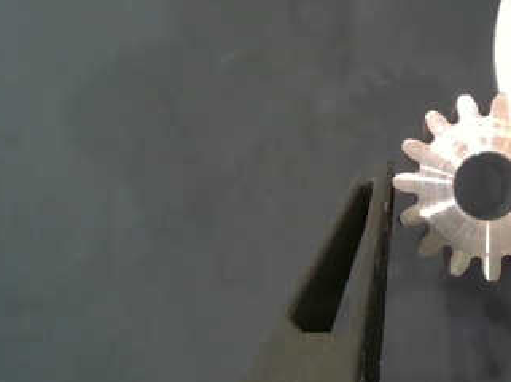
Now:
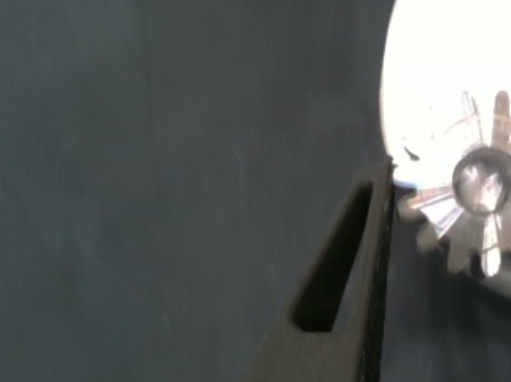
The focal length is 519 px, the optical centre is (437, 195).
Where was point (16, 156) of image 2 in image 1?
[183, 81]
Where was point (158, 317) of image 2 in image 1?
[291, 225]
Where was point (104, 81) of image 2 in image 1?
[260, 23]
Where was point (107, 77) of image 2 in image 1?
[263, 19]
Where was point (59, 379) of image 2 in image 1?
[204, 272]
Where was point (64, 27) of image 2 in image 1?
out of view
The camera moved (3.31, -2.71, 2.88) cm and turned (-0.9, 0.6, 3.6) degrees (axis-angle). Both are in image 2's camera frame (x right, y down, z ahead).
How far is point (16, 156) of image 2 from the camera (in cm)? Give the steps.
Match in image 1: (183, 81)
Lens distortion: too large to triangulate
Estimated depth ≈ 16.1 cm
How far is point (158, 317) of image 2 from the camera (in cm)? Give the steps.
Match in image 1: (291, 225)
Lens distortion: small
With the camera's turn undone = (291, 225) rotated by (0.9, -0.6, -3.6) degrees = (287, 226)
Parallax in x = 287 − 158 = 129 px
Pixels from centre = 287 − 437 = -150 px
Depth = (focal length × move right − pixels from centre × move ahead) ÷ parallax = (519 × 3.31 − (-150) × 2.88) ÷ 129 = (1717.89 − (-432)) ÷ 129 = 2149.89 ÷ 129 = 16.7 cm
